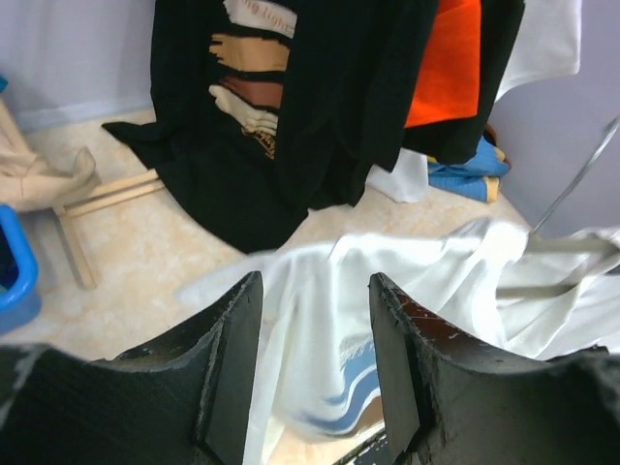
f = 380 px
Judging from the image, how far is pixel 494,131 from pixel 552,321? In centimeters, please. 68.2
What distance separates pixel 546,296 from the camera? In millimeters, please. 293
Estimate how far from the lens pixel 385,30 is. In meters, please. 0.376
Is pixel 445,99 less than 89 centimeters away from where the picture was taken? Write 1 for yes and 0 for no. 1
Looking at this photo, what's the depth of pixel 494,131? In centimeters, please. 86.4
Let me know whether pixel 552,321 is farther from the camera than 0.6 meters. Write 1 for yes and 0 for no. 0
